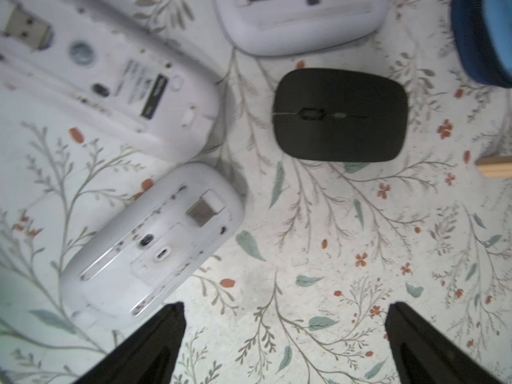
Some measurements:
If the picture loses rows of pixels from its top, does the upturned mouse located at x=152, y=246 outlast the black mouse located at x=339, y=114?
Yes
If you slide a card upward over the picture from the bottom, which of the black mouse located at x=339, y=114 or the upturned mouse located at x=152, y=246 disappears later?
The black mouse
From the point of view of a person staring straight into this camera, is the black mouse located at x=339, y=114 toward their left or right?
Left
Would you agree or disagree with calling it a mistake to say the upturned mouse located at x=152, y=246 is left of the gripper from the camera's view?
Disagree
